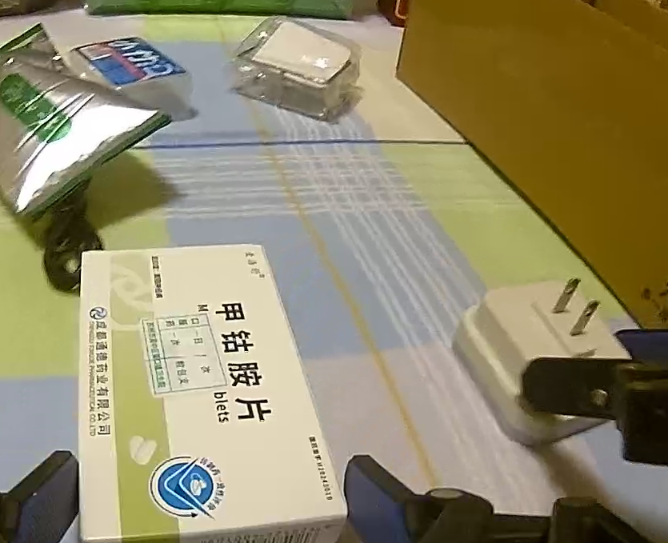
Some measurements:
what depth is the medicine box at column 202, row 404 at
Roughly 6.3 inches.
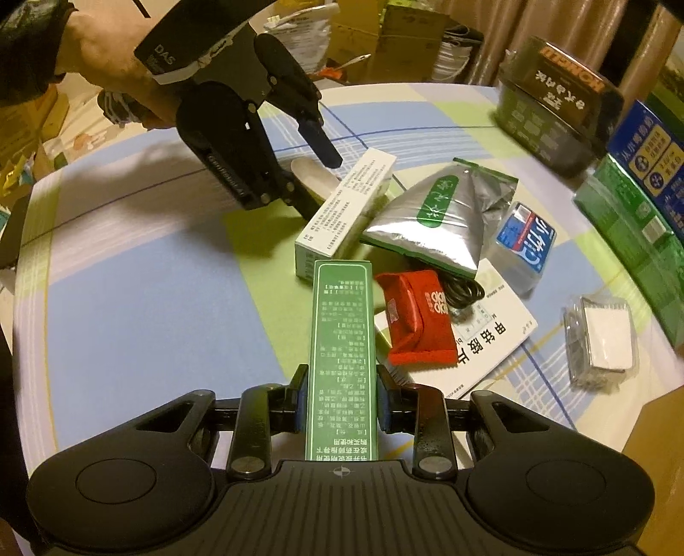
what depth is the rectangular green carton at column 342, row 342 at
Roughly 4.7 inches.
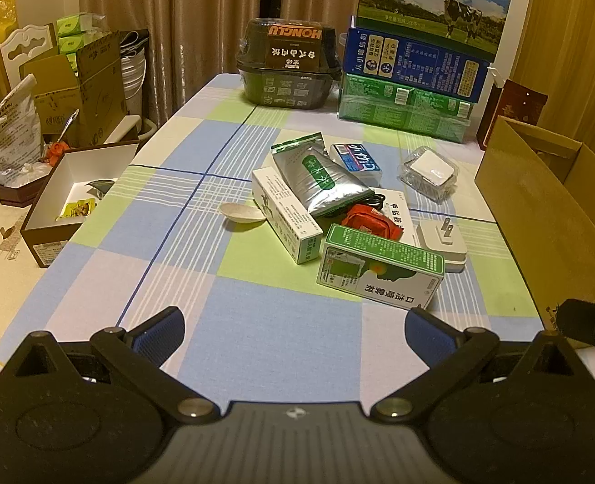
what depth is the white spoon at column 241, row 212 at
Roughly 15.4 inches.
